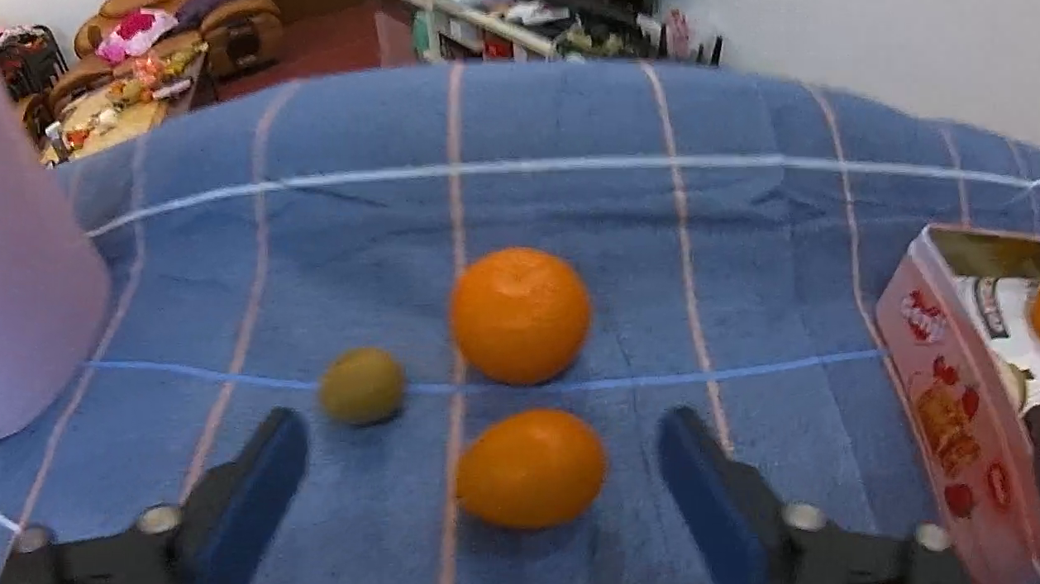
> Can you estimate how wide the green-brown kiwi actually is?
It measures about 1.1 in.
> The green-brown kiwi at [361, 385] from the small orange at [531, 467], distance?
approx 2.4 in
> Tell which is farther away: the green-brown kiwi or the small orange.
The green-brown kiwi is deeper.
